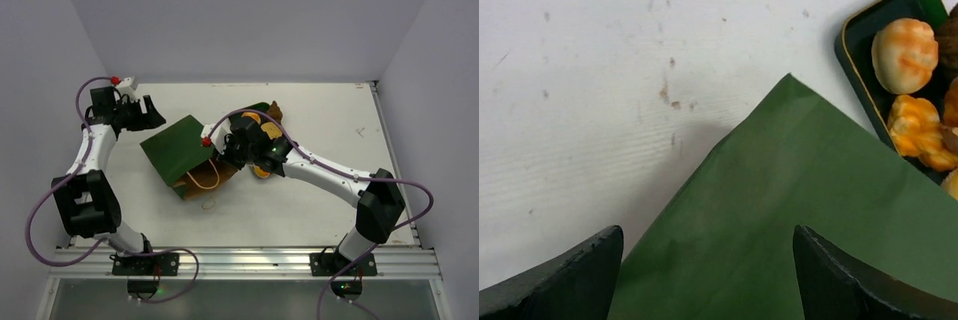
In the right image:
If we only count the gripper's forward direction, how far is the green tray at (856, 34) from the fingertips?
a. 30.0 cm
b. 62.0 cm
a
The green tray at (856, 34) — left of the gripper or not?
a. Yes
b. No
b
